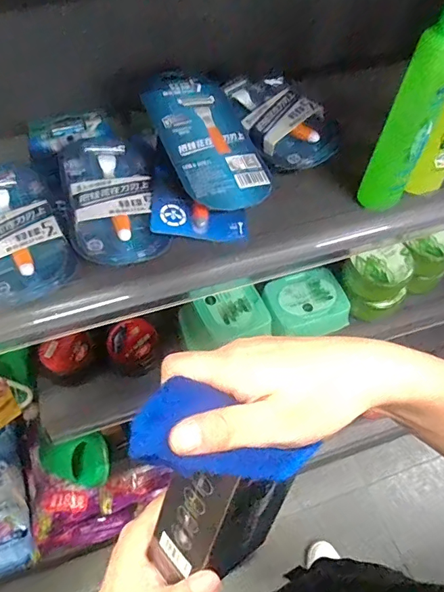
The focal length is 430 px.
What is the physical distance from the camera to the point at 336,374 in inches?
9.67

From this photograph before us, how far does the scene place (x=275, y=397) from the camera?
0.768 feet

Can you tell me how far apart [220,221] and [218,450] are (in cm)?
27.2

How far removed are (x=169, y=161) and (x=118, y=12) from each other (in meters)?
0.254

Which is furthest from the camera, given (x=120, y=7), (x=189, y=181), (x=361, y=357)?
(x=120, y=7)

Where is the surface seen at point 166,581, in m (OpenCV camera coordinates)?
(-0.036, 0.184, 0.279)

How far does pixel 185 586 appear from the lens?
252mm

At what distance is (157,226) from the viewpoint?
422mm

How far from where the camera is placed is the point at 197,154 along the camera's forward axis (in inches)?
17.29

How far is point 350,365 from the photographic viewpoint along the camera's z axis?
0.250 meters

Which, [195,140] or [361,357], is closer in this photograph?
[361,357]

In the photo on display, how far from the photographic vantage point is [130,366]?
2.092 ft

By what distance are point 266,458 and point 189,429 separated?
44 mm

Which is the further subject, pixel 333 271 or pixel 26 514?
pixel 26 514

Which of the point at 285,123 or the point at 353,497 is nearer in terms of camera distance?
the point at 285,123

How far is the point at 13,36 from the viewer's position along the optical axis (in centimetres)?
51.0

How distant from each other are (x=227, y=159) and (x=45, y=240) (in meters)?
0.196

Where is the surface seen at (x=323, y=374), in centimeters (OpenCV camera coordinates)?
(5.7, 4.4, 24.5)

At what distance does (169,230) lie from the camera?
42.4 centimetres

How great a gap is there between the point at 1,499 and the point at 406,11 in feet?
4.299

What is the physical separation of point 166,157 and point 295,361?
0.270 metres

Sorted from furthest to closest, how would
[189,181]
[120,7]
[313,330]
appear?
1. [313,330]
2. [120,7]
3. [189,181]

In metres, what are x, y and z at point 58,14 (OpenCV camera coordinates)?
(-0.195, -0.335, 0.516)
